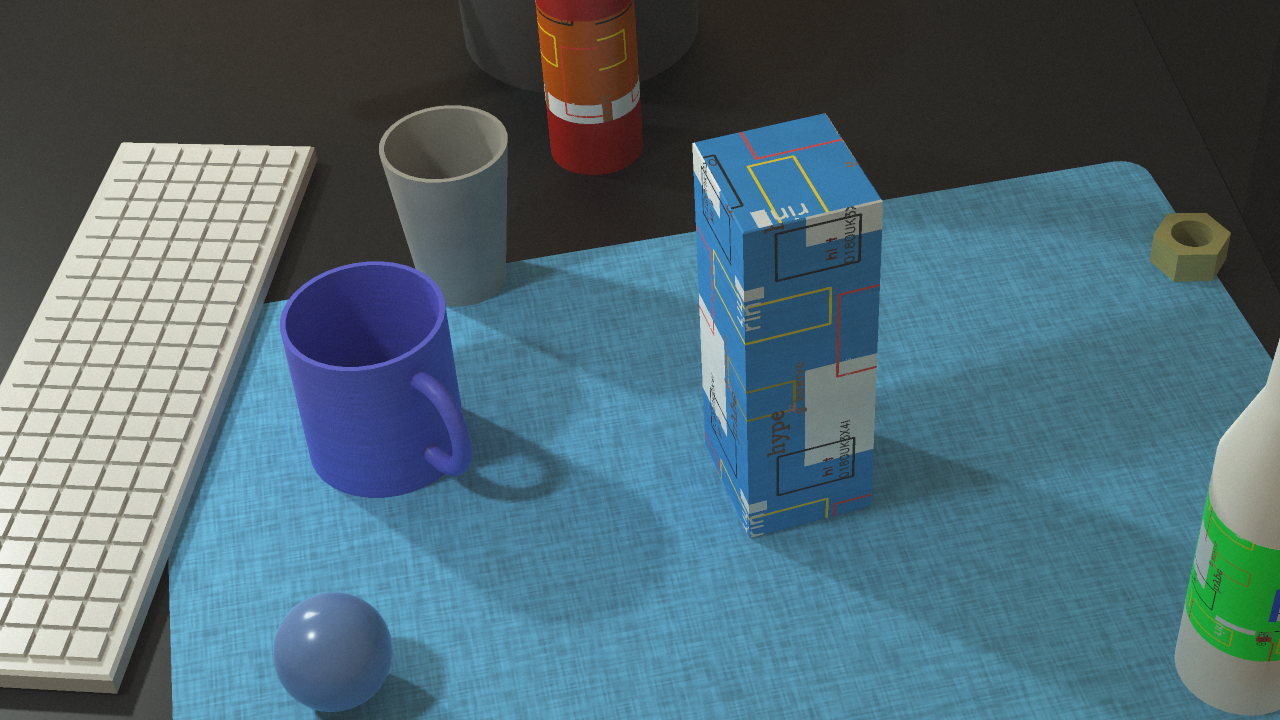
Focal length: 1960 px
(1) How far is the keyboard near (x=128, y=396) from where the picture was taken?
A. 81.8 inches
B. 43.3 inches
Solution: B.
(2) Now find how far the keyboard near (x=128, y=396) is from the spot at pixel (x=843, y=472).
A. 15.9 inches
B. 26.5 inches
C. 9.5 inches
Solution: A.
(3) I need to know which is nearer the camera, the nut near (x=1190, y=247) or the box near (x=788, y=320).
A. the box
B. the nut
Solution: A.
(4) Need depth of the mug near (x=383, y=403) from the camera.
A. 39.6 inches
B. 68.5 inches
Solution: A.
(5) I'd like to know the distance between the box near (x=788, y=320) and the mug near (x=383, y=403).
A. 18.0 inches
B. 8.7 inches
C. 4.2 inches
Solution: B.
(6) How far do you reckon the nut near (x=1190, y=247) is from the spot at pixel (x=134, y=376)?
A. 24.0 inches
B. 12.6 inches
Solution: A.
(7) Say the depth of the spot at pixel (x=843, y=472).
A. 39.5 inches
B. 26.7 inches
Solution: A.
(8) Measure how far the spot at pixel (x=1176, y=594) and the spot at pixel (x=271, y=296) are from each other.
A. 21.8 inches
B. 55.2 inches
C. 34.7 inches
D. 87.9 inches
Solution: A.
